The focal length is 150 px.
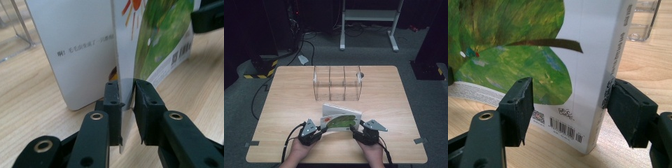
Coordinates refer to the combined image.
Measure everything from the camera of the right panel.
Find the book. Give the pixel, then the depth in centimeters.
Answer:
(516, 52), 9.8 centimeters

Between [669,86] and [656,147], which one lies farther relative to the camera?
[669,86]

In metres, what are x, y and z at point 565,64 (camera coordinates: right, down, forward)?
(0.003, -0.011, 0.083)

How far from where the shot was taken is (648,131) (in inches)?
2.85

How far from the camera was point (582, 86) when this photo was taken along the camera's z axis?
84 millimetres

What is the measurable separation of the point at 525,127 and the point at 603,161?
0.265 ft

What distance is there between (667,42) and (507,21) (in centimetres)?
22.1

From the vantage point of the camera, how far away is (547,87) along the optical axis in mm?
98

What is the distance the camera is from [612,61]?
0.07 m

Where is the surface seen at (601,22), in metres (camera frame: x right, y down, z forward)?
(0.017, -0.026, 0.064)

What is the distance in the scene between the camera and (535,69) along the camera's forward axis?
3.80 inches

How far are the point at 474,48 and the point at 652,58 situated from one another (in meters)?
0.20

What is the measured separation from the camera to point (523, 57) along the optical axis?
9.7 cm

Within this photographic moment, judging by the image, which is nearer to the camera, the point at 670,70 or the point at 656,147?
the point at 656,147

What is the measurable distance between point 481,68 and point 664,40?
9.48 inches

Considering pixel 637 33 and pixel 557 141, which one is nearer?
pixel 557 141

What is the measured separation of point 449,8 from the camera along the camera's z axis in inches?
3.97

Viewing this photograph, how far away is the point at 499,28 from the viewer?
0.307 ft
